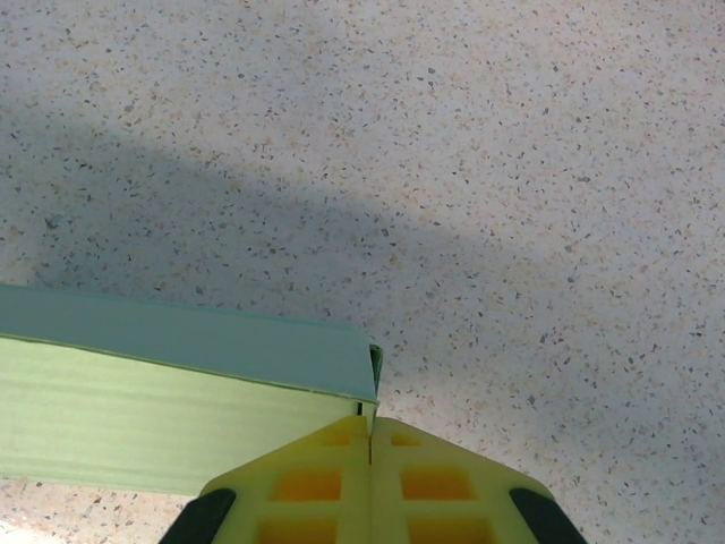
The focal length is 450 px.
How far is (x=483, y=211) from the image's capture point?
242mm

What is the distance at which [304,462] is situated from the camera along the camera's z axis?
7.2cm

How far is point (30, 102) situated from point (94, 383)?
0.704 ft

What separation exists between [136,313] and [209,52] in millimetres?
203

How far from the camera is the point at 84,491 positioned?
0.193 metres

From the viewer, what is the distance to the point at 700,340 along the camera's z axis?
23.5 cm

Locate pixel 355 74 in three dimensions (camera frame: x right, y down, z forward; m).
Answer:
(-0.005, -0.117, 0.256)

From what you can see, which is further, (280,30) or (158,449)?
(280,30)

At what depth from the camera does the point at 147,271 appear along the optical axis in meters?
0.218

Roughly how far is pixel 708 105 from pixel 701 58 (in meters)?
0.035

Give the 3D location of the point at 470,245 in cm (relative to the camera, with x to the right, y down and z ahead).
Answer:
(5.7, -1.7, 23.7)

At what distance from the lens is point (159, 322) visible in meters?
0.102

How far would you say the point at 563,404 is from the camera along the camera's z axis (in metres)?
0.220

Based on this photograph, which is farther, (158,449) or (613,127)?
(613,127)

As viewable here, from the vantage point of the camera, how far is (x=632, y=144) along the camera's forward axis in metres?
0.261

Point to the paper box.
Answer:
(170, 374)

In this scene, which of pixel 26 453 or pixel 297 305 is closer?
pixel 26 453

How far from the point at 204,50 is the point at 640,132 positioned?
10.29 inches
